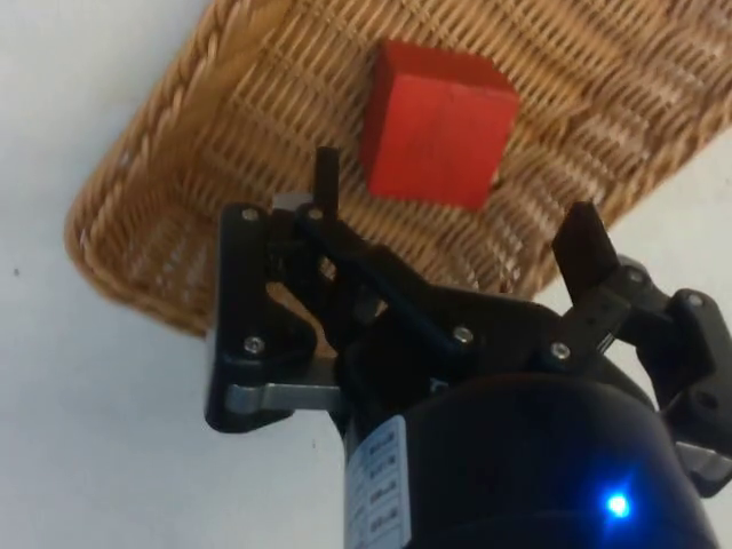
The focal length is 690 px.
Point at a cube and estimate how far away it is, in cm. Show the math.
Location: (437, 125)
Endpoints: (424, 202), (453, 51)
Apparent size = √((453 − 424)² + (202 − 51)²) = 154 px
Physical size ≈ 6.5 cm
Depth = focal length × physical size ÷ apparent size = 690 × 6.5 ÷ 154 = 29.1 cm
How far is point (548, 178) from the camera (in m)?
0.33
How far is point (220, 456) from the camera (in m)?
0.45
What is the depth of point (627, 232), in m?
0.38
